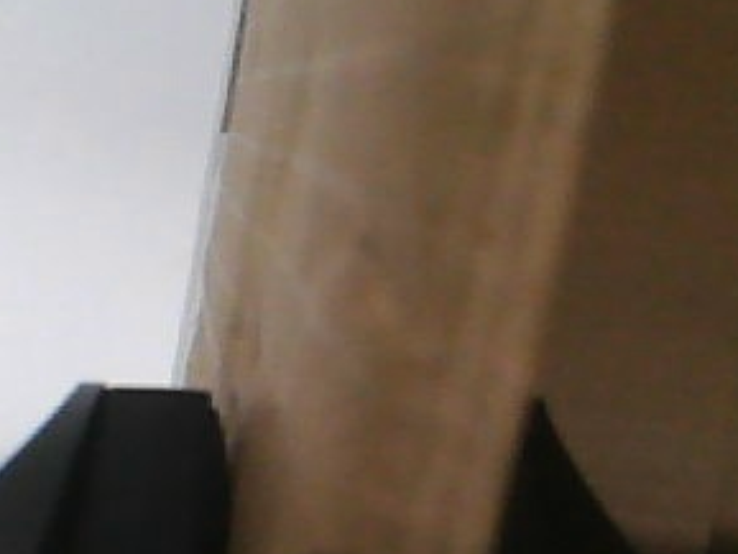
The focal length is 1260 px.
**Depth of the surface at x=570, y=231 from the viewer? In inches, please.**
Depth: 13.2in.

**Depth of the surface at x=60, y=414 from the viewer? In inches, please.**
Depth: 4.3in.

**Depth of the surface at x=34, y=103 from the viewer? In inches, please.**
Depth: 14.0in.

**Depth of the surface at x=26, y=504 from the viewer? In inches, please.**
Depth: 3.6in.

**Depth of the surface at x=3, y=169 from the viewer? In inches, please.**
Depth: 14.0in.

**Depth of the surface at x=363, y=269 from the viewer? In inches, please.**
Depth: 2.9in.

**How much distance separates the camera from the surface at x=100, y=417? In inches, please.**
The depth is 4.3in.

